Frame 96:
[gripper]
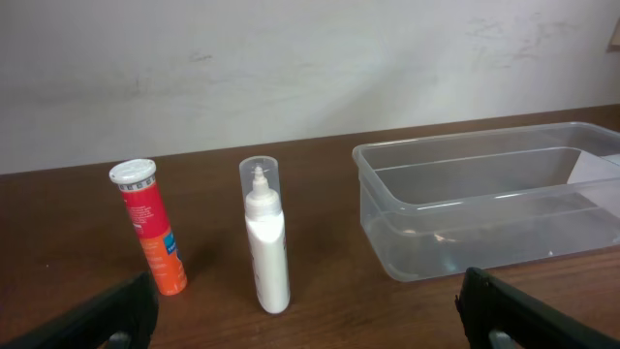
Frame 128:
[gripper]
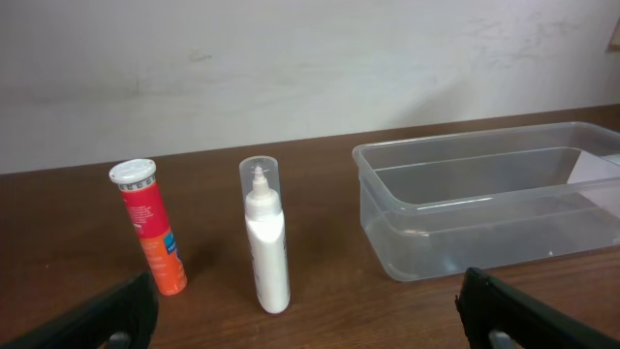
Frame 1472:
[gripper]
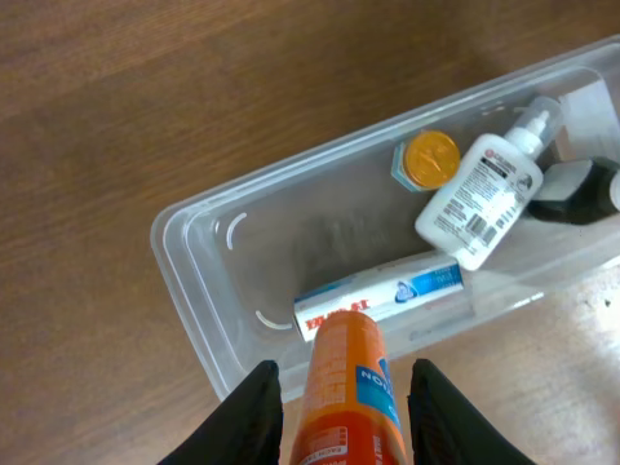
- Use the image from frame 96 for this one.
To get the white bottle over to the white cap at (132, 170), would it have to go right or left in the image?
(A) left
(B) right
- (A)
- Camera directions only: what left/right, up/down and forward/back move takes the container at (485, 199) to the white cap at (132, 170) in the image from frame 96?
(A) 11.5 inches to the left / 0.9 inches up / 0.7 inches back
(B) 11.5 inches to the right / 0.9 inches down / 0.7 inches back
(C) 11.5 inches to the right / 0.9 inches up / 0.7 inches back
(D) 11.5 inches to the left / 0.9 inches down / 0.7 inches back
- (A)
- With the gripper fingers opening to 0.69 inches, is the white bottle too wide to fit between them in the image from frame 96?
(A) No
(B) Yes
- (B)
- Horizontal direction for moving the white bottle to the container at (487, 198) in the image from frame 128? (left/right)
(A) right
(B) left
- (A)
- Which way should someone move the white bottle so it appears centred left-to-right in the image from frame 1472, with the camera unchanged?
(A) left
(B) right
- (A)
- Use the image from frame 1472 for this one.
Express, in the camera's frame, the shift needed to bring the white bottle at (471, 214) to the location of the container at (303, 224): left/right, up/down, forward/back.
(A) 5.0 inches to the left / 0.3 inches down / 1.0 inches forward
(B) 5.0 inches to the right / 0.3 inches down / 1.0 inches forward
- (A)
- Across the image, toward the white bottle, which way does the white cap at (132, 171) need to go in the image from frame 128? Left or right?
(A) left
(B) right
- (B)
